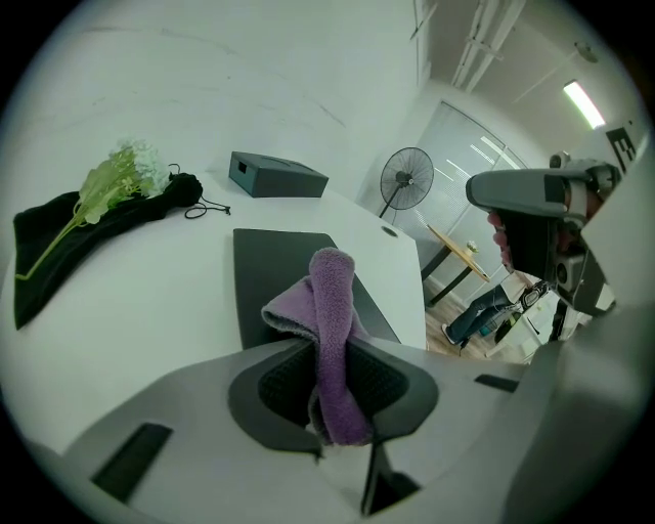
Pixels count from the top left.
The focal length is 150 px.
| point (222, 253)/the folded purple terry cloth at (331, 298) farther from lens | point (222, 253) |
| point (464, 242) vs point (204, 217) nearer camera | point (204, 217) |
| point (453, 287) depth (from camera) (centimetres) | 158.4 |
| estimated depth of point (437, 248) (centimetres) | 211.9 |
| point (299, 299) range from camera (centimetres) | 10.5 |
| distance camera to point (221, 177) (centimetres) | 32.0 |
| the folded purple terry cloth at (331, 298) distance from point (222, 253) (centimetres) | 14.7 |
